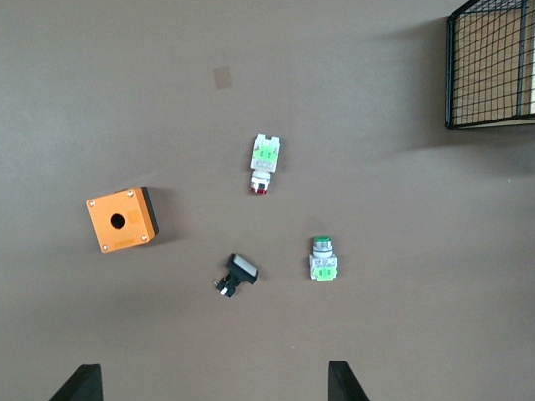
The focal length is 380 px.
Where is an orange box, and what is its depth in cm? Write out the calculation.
Pixel: (123, 217)
Endpoints: (94, 227), (153, 211)
Apparent size = √((153 − 94)² + (227 − 211)²) = 61 px
True size ≈ 8.5 cm
Distance = focal length × true size ÷ apparent size = 380 × 8.5 ÷ 61 = 53.0 cm
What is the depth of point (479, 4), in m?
0.504
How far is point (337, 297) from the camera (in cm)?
60.9
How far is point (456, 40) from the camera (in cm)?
53.0
